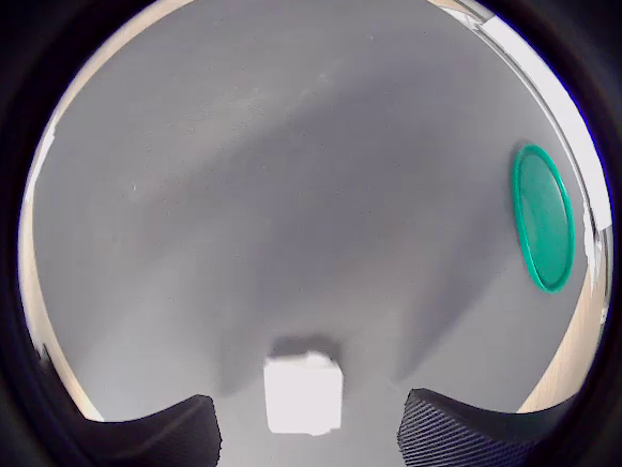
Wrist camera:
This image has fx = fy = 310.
<question>Along the viewing direction, how far away is the surface at (140, 353) in meters?</question>
<answer>0.088m</answer>
<question>For this image, determine the depth of the surface at (366, 439). [meters]</question>
<answer>0.092m</answer>
<question>depth of the surface at (453, 139)
[meters]</question>
<answer>0.112m</answer>
<question>Estimate how far the surface at (140, 353) lies from the surface at (507, 400) in the physical scene. [meters]</question>
<answer>0.184m</answer>
<question>Which one is closer to the lens, the surface at (352, 437) or the surface at (395, 56), in this image?</question>
<answer>The surface at (352, 437)</answer>
